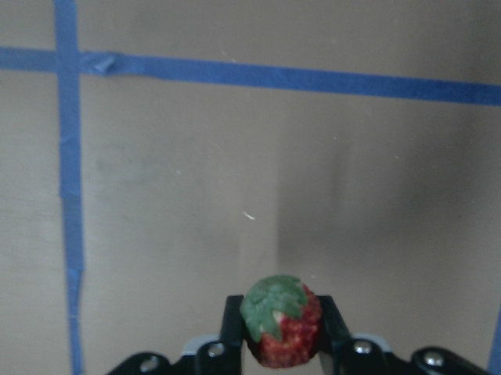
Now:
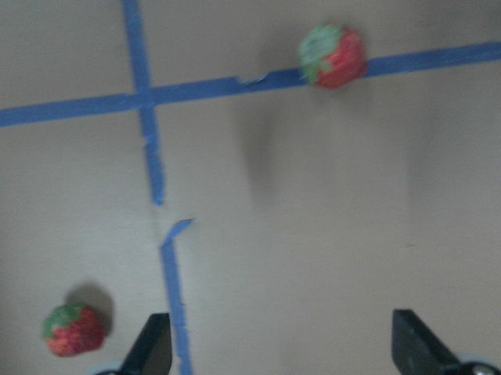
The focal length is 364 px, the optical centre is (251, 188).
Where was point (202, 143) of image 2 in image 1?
out of view
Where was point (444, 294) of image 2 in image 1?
out of view
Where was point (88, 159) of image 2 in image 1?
out of view
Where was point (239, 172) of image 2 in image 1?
out of view
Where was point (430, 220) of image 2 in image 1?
out of view
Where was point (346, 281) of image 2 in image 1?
out of view
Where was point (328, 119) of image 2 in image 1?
out of view
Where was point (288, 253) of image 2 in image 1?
out of view
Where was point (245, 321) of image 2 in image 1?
out of view
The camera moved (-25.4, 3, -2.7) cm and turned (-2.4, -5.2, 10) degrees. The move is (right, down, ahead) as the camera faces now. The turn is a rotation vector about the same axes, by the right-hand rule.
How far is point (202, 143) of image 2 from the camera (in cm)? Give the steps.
Same point in image 1: out of view, so can't triangulate
Depth by eye ≈ 21.4 cm
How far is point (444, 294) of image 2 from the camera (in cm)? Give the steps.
Same point in image 1: out of view, so can't triangulate
Depth by eye ≈ 23.6 cm
